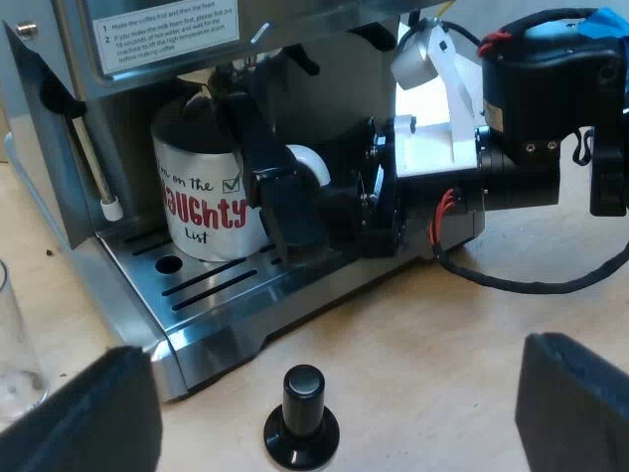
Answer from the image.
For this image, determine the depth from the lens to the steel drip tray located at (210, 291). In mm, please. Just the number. 413
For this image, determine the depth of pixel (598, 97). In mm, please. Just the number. 327
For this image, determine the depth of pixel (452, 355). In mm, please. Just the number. 453
